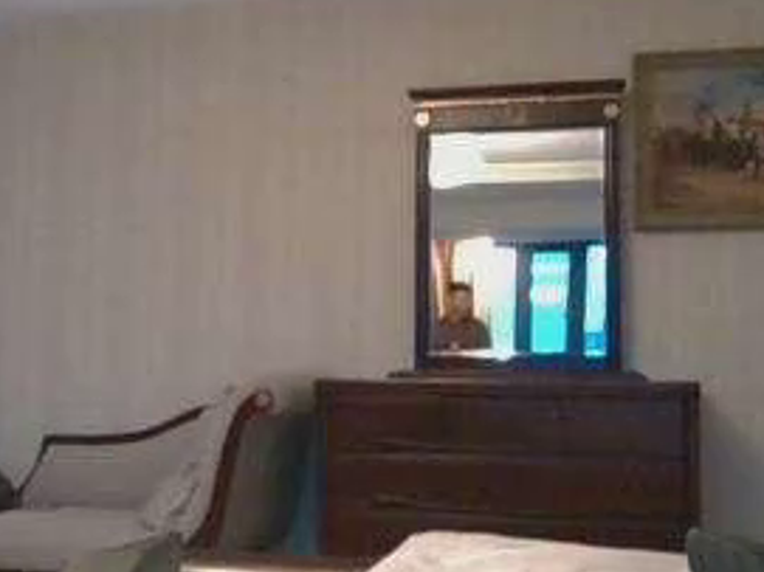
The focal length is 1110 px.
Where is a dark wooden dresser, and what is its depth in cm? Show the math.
Position in the image: (587, 460)
Edge pixels: (323, 467), (698, 460)
Span in pixels = sqrt((698 - 323)**2 + (467 - 460)**2) = 375 px
Actual span ~ 109.8 cm
Distance = focal length * actual span / span in pixels = 1110 * 109.8 / 375 = 325.0 cm
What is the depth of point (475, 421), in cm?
327.9
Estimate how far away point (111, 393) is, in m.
4.041
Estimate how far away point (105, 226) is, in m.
4.092
